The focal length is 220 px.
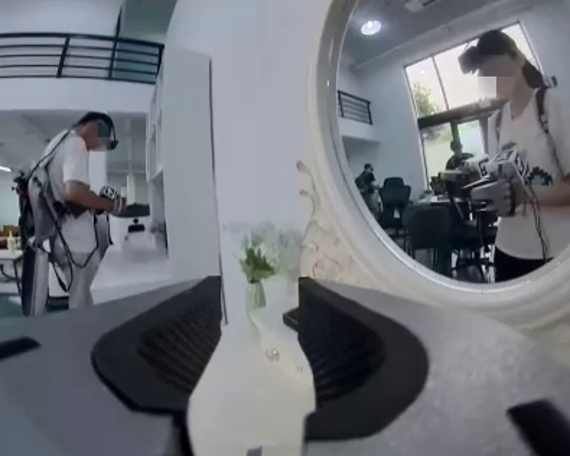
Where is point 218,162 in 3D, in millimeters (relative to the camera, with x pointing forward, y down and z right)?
(942, -299, -308)

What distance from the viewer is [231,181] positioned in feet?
2.768

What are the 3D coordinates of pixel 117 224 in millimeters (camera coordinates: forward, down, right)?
(1786, 42, -1617)

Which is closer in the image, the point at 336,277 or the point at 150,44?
the point at 336,277

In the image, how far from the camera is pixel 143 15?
2199 mm

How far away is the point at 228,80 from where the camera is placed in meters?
0.748

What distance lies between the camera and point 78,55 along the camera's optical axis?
1705 millimetres

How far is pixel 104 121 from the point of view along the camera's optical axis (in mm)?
956

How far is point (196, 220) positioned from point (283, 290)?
0.604 metres

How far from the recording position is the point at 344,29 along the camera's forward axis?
0.317 metres

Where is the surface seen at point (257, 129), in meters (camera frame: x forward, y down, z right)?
(0.622, -0.305, -0.082)

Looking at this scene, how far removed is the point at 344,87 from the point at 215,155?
755 mm

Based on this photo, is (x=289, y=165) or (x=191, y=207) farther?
(x=191, y=207)

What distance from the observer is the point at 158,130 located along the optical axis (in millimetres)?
1039

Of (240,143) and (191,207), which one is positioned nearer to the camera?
(240,143)

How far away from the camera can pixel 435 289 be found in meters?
0.309

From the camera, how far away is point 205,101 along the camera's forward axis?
0.924 m

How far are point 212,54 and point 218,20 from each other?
0.186 metres

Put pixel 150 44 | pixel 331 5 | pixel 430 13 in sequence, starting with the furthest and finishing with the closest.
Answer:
pixel 150 44 → pixel 331 5 → pixel 430 13

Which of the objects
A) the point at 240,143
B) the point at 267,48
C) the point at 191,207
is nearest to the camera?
the point at 267,48

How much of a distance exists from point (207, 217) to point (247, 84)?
642 millimetres

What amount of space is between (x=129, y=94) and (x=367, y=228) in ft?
11.852

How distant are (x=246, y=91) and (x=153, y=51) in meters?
3.546
